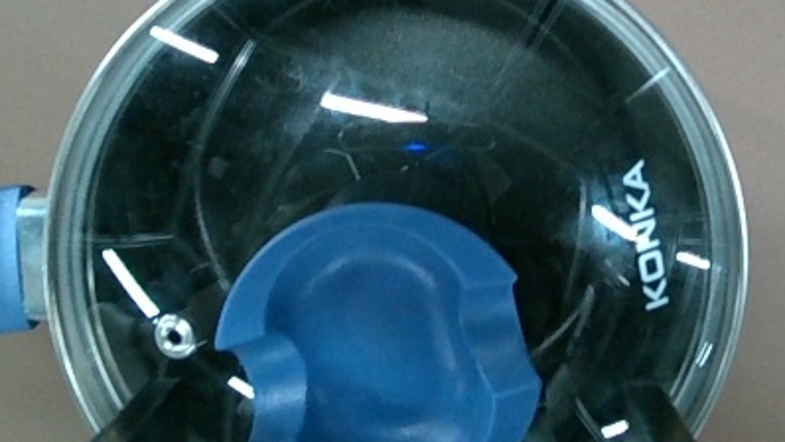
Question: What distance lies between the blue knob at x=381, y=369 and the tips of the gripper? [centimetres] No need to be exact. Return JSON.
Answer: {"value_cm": 2}

